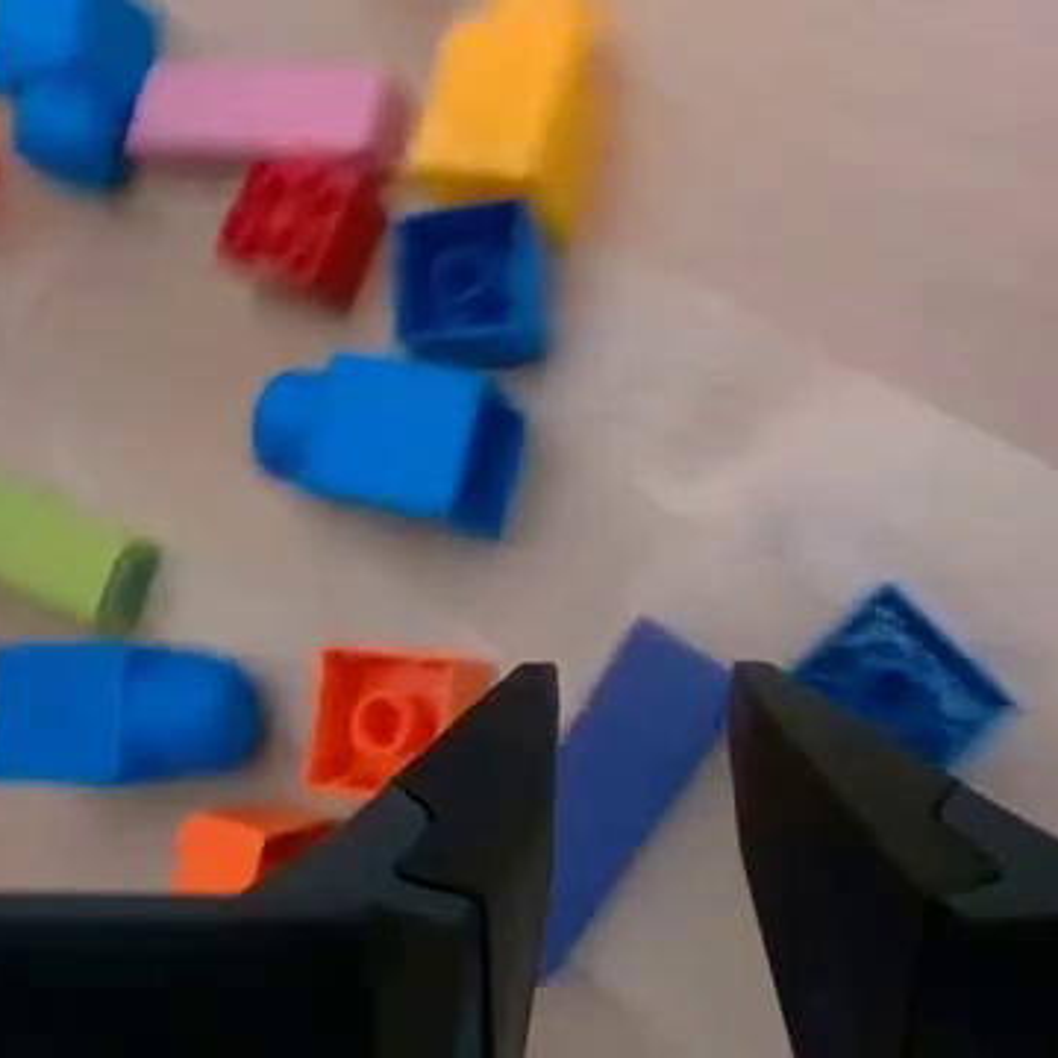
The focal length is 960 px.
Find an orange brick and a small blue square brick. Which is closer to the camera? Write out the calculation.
Orange brick: pixel (383, 715), depth ≈ 20.5 cm
Small blue square brick: pixel (903, 662), depth ≈ 17.3 cm
Comparison: 17.3 < 20.5
Answer: small blue square brick
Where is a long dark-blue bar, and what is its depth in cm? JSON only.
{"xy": [618, 771], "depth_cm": 19.1}
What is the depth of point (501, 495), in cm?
22.0
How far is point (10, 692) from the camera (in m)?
0.219
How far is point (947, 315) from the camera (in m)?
0.202
